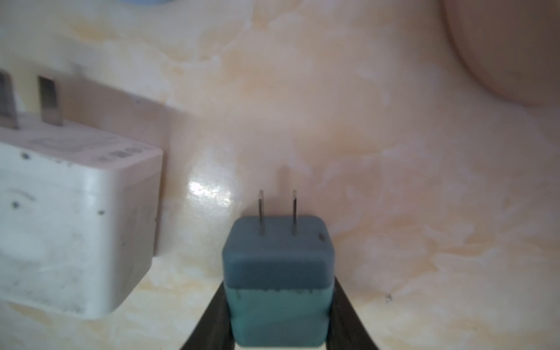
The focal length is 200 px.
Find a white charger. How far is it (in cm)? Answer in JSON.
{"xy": [80, 176], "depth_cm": 5.4}
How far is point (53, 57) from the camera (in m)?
0.074
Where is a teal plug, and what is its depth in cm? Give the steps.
Position in the image: (278, 250)
Edges: (223, 268), (333, 268)
Apparent span = 333 - 223 = 110 px
Real span ≈ 3.9 cm
Depth = focal length · real span / apparent span = 200 · 3.9 / 110 = 7.1 cm
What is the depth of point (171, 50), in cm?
7.3
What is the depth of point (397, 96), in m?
0.076
